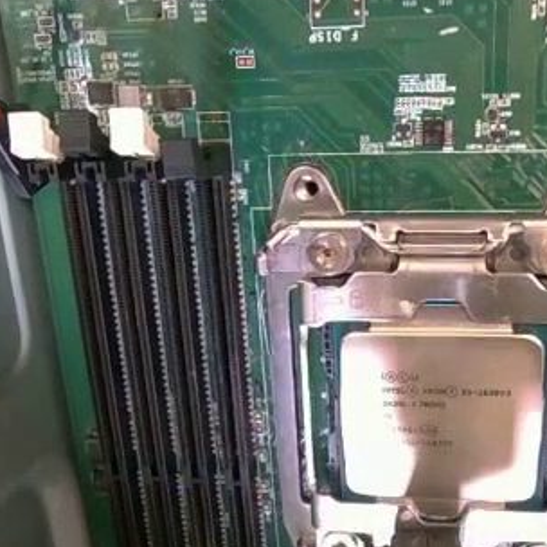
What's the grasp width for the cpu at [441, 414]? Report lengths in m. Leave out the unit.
0.043
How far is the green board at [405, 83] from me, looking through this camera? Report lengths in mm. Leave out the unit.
138
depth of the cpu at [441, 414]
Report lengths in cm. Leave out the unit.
15.1
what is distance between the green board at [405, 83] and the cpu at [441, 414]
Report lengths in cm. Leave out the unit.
6.7
